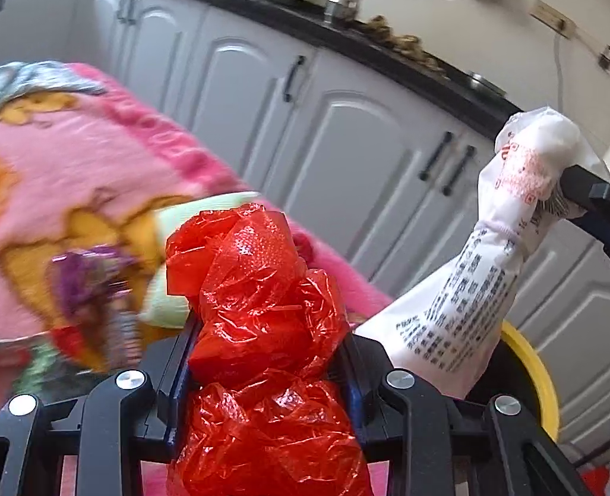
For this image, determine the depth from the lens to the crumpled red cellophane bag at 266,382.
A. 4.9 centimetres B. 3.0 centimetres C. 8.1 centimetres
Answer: C.
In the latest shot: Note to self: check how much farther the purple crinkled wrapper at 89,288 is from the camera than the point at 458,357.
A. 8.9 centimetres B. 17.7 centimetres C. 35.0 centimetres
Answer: A.
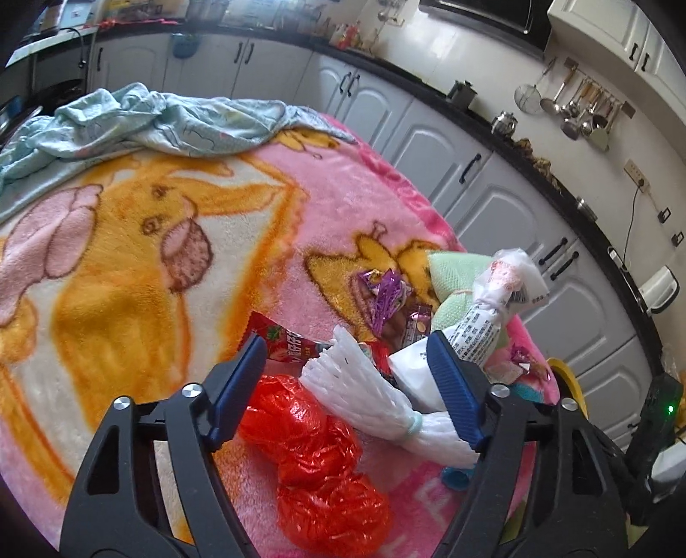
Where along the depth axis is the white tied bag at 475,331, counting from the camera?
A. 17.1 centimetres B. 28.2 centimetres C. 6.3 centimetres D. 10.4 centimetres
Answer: A.
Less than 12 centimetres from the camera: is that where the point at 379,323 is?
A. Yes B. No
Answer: B.
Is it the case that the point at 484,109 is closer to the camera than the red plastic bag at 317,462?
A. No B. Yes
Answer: A.
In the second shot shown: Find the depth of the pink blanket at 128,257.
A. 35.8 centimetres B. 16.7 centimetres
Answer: B.
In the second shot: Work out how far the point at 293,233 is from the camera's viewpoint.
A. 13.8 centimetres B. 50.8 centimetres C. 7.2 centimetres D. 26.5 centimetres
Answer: D.
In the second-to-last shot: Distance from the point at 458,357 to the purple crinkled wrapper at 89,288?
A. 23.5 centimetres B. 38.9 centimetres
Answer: A.
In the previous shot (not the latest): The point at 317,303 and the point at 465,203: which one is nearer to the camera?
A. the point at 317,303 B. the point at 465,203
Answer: A.
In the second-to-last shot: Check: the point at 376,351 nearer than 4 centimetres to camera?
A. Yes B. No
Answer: B.
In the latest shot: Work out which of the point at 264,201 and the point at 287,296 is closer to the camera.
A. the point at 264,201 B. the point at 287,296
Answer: B.
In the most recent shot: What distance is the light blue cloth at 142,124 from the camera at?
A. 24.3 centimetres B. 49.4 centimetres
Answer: A.
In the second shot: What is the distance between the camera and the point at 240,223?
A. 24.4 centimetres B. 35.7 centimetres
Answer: A.
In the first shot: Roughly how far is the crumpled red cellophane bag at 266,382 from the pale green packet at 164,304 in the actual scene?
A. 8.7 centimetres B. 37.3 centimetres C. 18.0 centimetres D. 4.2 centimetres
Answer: C.
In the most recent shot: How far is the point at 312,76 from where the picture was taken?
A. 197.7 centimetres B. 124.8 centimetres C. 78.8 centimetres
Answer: B.
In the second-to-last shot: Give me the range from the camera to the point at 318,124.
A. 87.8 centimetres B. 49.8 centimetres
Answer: A.
